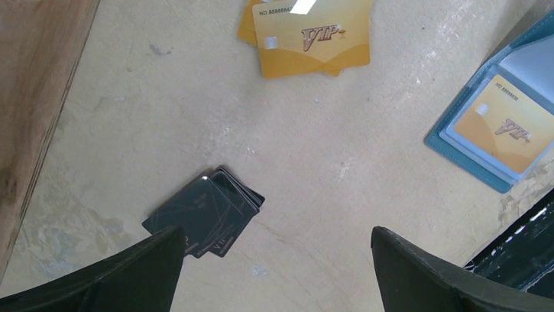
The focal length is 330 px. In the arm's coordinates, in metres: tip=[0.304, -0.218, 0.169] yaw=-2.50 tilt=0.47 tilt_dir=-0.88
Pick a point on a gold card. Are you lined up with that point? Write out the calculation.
Gold card: at (506, 123)
Where the gripper would land: (287, 140)
Error right in the image ≈ 0.187 m
Error up in the image ≈ 0.021 m
Image right, in the arm's axes = (cos(yaw), sin(yaw)) = (cos(-2.50), sin(-2.50)) = (-0.801, -0.598)
Image up, in the arm's axes = (-sin(yaw), cos(yaw)) = (0.598, -0.801)
Move = error right × image right + error up × image up = 0.187 × (-0.801, -0.598) + 0.021 × (0.598, -0.801) = (-0.137, -0.129) m
Target = tip + move = (0.304, -0.218) + (-0.137, -0.129) = (0.167, -0.347) m
Distance to move = √((-0.137)² + (-0.129)²) = 0.188 m
Lined up (within 0.02 m)? 0.188 ≥ 0.02, so no
